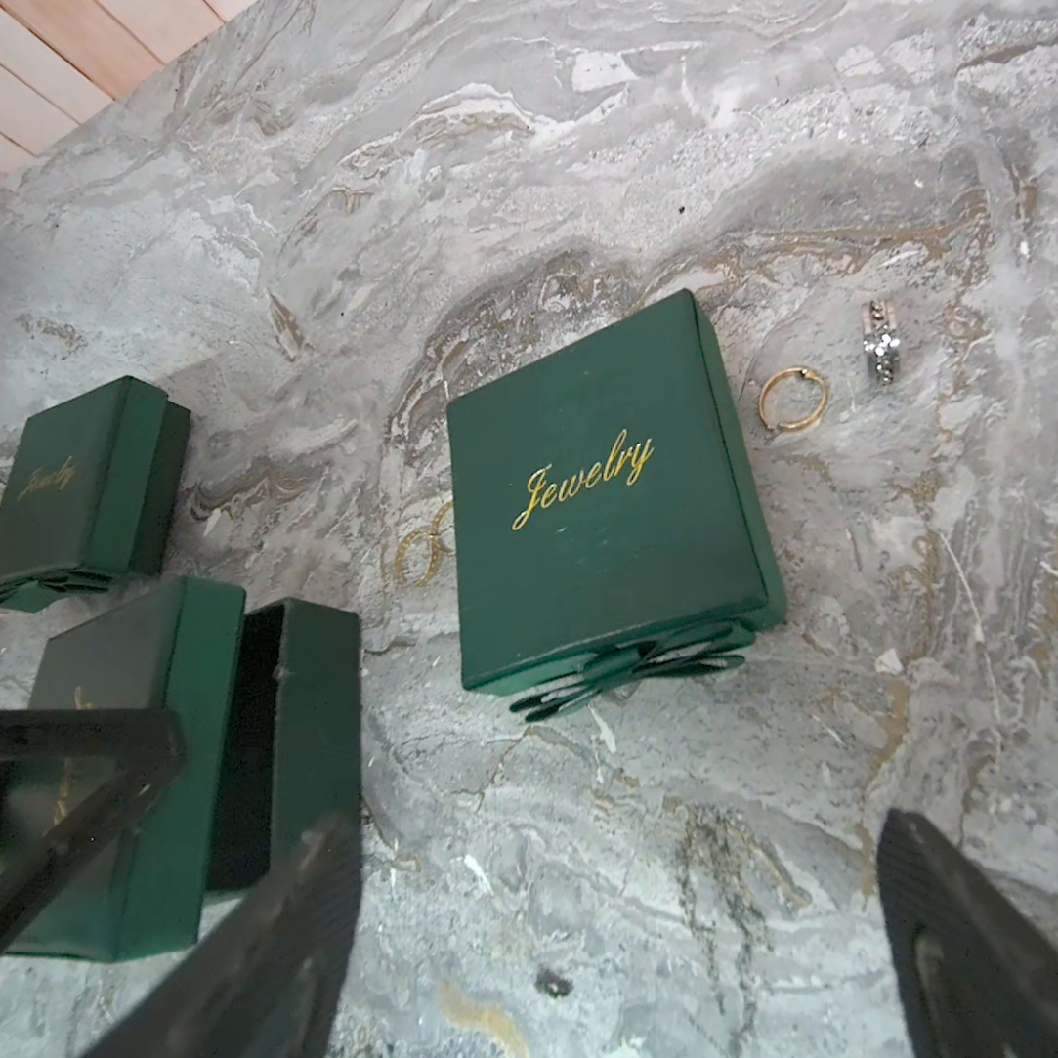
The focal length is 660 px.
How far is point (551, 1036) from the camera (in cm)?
17.2
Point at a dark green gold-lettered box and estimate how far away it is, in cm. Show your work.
Pixel: (615, 558)
Edge pixels: (548, 357), (635, 678)
Size in pixels = √((635 − 548)² + (678 − 357)²) = 333 px
Real size ≈ 9.2 cm
Depth = focal length × real size / size in pixels = 660 × 9.2 / 333 = 18.2 cm
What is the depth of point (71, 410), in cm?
31.4
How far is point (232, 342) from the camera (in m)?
0.343
